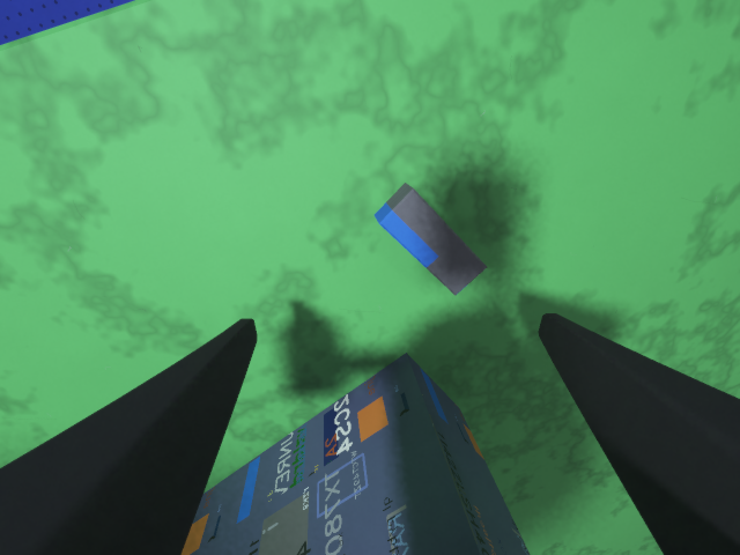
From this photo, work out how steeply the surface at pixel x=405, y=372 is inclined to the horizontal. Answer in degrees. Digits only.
90
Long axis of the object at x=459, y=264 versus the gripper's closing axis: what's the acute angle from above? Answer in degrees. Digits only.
45
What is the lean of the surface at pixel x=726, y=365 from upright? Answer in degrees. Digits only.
90
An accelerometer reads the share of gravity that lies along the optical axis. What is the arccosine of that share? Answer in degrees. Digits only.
26
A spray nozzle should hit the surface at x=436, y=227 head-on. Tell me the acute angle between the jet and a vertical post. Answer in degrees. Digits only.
1
